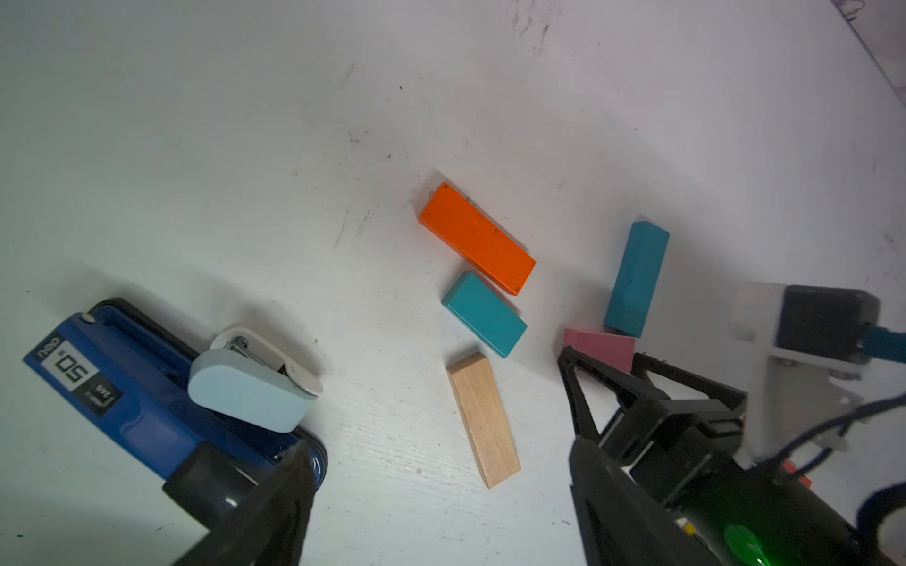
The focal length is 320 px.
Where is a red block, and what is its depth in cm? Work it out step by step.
Position in the image: (611, 348)
Edges: (563, 344), (632, 355)
Size in the image = sqrt((632 - 563)^2 + (355 - 344)^2) = 70 px
Real size ≈ 5.9 cm
Depth = focal length * real size / size in the image = 320 * 5.9 / 70 = 27.0 cm
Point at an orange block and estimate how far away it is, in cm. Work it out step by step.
Position in the image: (451, 217)
Edges: (430, 200), (526, 278)
Size in the image = sqrt((526 - 430)^2 + (278 - 200)^2) = 124 px
Real size ≈ 8.9 cm
Depth = focal length * real size / size in the image = 320 * 8.9 / 124 = 23.0 cm
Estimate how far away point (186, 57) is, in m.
0.180
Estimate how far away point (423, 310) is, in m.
0.229
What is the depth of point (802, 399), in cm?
15.3
